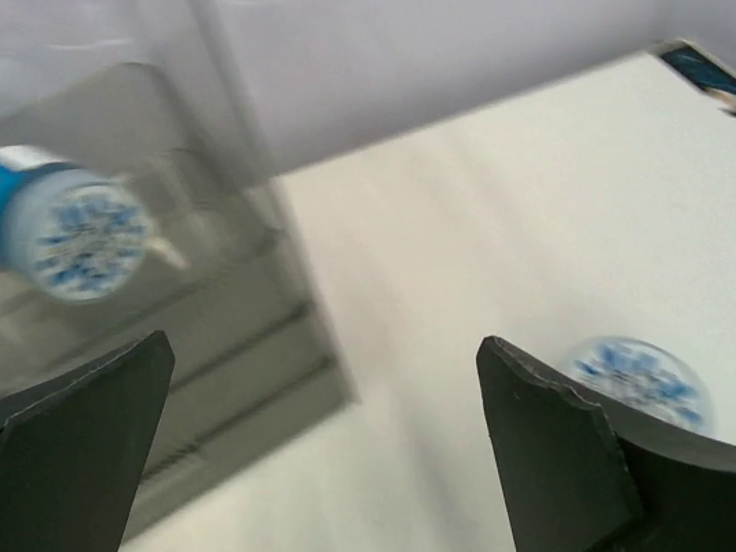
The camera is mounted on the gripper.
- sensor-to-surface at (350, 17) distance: 42.7 centimeters.
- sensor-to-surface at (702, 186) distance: 40.1 centimeters.
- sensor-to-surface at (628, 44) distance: 53.4 centimeters.
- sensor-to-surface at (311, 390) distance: 31.0 centimeters.
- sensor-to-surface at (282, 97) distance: 45.8 centimeters.
